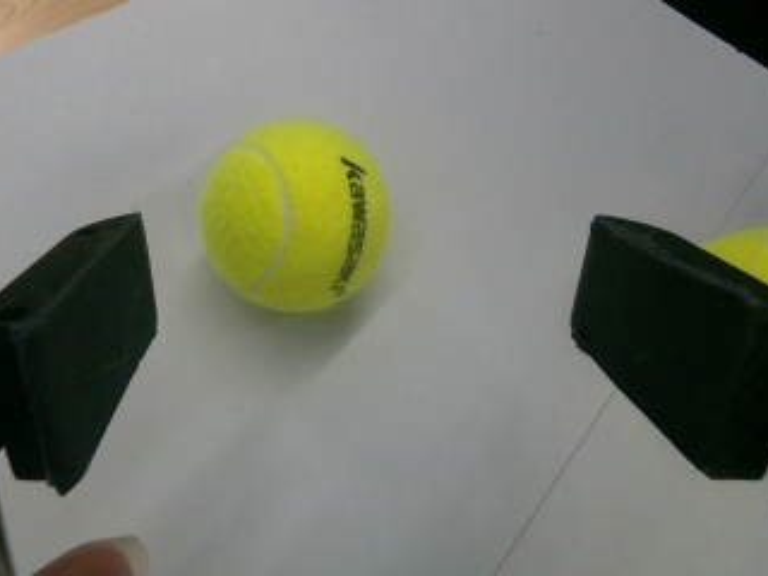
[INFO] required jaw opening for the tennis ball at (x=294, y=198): 61 millimetres
